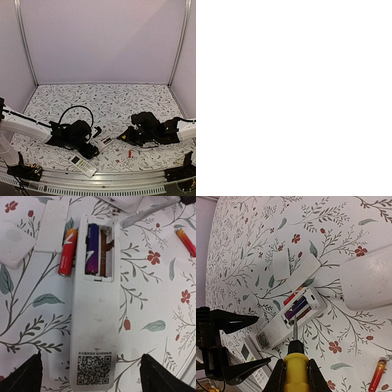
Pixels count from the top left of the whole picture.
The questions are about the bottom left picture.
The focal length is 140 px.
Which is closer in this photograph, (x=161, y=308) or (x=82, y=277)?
(x=82, y=277)

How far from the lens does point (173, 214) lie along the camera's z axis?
0.161 m

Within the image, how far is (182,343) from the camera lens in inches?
5.51

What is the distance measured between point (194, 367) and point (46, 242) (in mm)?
234

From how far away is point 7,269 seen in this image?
0.349 feet

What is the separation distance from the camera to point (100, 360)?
0.315ft

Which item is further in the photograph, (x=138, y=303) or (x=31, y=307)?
(x=138, y=303)

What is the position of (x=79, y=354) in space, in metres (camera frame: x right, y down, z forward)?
(-0.013, 0.043, 0.093)

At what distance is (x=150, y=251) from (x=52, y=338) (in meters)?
0.131

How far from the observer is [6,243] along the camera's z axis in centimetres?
10.3

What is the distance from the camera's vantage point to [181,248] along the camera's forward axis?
0.155 metres

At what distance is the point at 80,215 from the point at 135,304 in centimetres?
10.5

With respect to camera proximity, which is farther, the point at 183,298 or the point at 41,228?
the point at 183,298

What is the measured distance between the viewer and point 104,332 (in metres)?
0.099

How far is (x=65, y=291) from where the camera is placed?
0.116 m

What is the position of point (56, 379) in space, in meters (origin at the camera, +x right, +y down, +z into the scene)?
(-0.037, 0.077, 0.106)

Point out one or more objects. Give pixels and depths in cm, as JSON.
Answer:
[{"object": "remote", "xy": [94, 331], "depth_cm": 9.7}]

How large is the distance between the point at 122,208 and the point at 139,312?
113 millimetres
